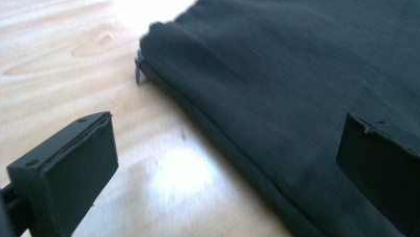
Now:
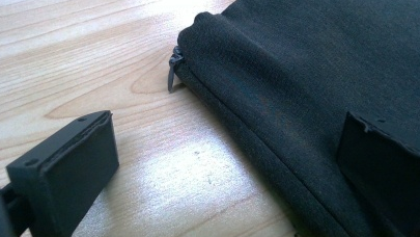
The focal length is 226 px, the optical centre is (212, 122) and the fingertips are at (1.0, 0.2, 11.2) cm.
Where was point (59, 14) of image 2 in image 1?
[14, 3]
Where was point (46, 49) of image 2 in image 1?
[4, 28]
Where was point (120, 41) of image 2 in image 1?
[65, 22]
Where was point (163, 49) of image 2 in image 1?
[99, 27]
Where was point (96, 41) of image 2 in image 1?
[45, 22]
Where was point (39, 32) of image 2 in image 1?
out of view
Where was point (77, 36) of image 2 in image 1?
[30, 20]
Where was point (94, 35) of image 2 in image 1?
[44, 19]
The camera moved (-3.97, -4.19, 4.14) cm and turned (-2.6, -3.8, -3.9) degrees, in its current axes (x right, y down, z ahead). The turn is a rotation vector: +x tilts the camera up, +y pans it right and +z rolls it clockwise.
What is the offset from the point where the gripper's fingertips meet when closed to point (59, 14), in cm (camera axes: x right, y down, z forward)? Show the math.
In image 1: (14, 3)
Lens distortion: small
With the camera's turn undone = (14, 3) rotated by (2.6, 3.8, 3.9) degrees = (43, -16)
Disparity in y = -16 - 14 = -30 px
Pixels from centre = -16 - 122 = -138 px
Depth = (focal length * move down - pixels from centre * move ahead) / disparity = (226 * (-4.19) - (-138) * 4.14) / (-30) = (-946.94 - (-571.32)) / (-30) = -375.62 / (-30) = 12.5 cm
Right of the camera ~ -8.6 cm
Down from the camera ~ -6.1 cm
From the fingertips = (right, down, depth) - fingertips = (-8.6, -6.1, 12.5) - (1.0, 0.2, 11.2) = (-9.6, -6.3, 1.3) cm
Between the fingers? no
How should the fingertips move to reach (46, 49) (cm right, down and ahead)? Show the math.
In image 1: (4, 28)
Lens distortion: small
With the camera's turn undone = (4, 28) rotated by (2.6, 3.8, 3.9) degrees = (33, 8)
Disparity in y = 8 - 49 = -41 px
Pixels from centre = 8 - 122 = -114 px
Depth = (focal length * move down - pixels from centre * move ahead) / disparity = (226 * (-4.19) - (-114) * 4.14) / (-41) = (-946.94 - (-471.96)) / (-41) = -474.98 / (-41) = 11.6 cm
Right of the camera ~ -8.7 cm
Down from the camera ~ -3.8 cm
From the fingertips = (right, down, depth) - fingertips = (-8.7, -3.8, 11.6) - (1.0, 0.2, 11.2) = (-9.7, -4.0, 0.4) cm
Between the fingers? no
